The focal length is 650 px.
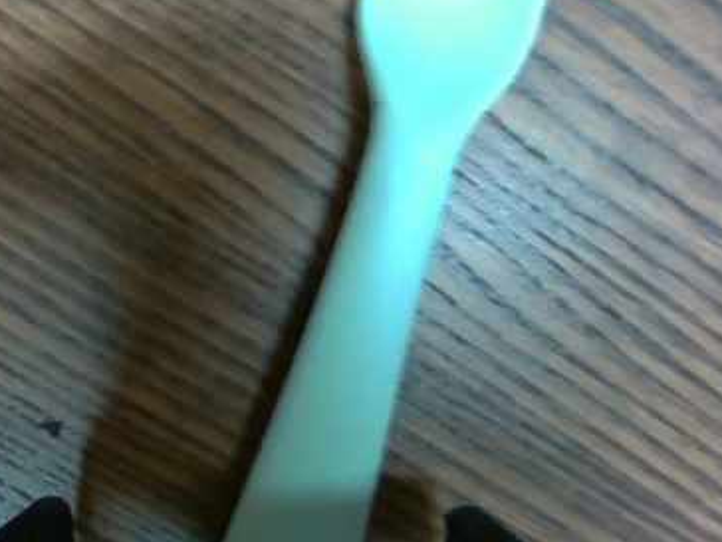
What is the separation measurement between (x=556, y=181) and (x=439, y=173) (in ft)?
0.064

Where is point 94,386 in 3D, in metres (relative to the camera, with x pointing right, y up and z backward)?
(-0.041, -0.018, -0.094)

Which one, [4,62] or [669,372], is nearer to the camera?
[4,62]

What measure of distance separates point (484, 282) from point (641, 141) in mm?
32

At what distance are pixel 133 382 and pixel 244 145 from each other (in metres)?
0.040

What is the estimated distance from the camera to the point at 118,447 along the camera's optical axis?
0.095m

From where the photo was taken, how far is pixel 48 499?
0.084 meters

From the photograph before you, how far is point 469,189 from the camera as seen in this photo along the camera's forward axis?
0.102 meters

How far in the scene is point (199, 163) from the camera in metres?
0.095

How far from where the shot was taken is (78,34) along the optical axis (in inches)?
3.57

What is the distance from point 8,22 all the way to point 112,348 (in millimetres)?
50

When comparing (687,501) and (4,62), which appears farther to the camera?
(687,501)

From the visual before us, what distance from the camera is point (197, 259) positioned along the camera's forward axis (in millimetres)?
96

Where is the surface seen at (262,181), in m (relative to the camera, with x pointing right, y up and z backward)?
(-0.015, 0.013, -0.097)

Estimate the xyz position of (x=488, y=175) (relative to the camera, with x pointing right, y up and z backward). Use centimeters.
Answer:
(1.9, 1.4, -10.2)

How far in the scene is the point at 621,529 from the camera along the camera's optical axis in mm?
110

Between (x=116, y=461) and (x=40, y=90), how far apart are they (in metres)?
0.058

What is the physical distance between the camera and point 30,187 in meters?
0.091

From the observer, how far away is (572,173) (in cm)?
10.5
